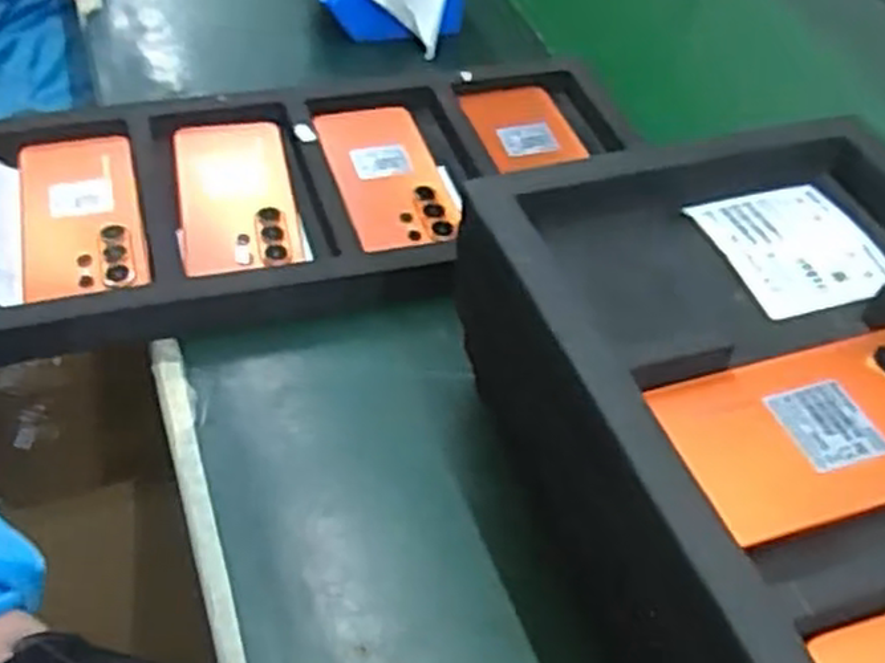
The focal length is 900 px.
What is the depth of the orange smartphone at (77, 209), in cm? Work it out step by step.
Opposite edges: (84, 139), (84, 295)
True span parallel to the image plane: about 10.7 cm
Span in the image = 295 - 139 = 156 px
Distance from the camera = focal length * true span / span in the image = 900 * 10.7 / 156 = 61.7 cm
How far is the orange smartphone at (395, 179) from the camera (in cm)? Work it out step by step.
Opposite edges: (364, 108), (420, 246)
True span parallel to the image plane: about 10.9 cm
Span in the image = sqrt((420 - 364)^2 + (246 - 108)^2) = 149 px
Distance from the camera = focal length * true span / span in the image = 900 * 10.9 / 149 = 65.8 cm
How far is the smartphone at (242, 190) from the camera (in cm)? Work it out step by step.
Opposite edges: (241, 122), (241, 271)
True span parallel to the image plane: about 10.5 cm
Span in the image = 271 - 122 = 149 px
Distance from the camera = focal length * true span / span in the image = 900 * 10.5 / 149 = 63.4 cm
